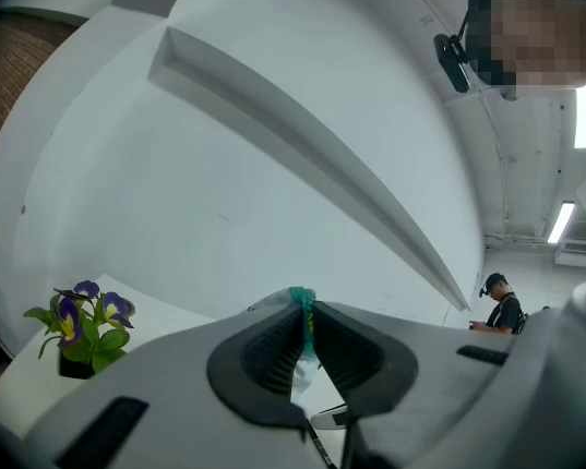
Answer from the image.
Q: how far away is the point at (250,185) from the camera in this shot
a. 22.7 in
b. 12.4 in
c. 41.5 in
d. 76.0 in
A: a.
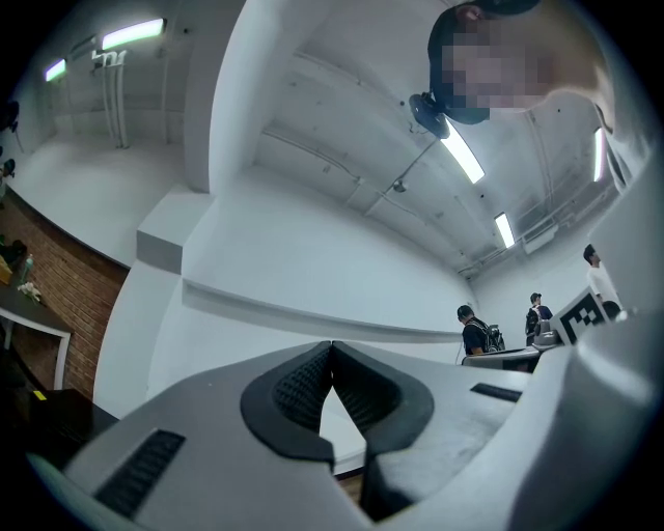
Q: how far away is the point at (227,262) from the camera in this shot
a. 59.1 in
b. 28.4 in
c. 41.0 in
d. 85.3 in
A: c.
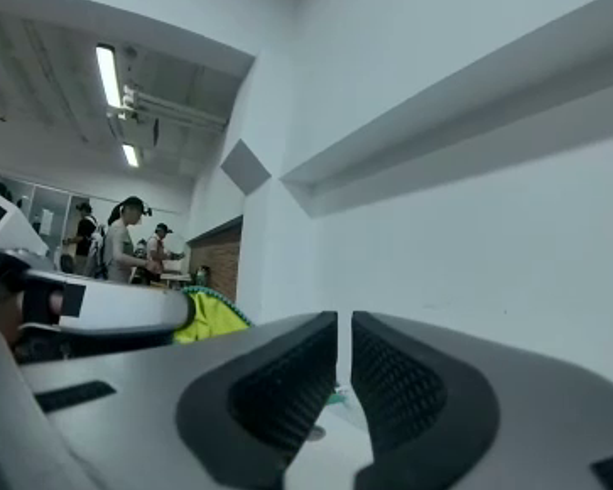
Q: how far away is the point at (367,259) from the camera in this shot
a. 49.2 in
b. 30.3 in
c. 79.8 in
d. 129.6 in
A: b.
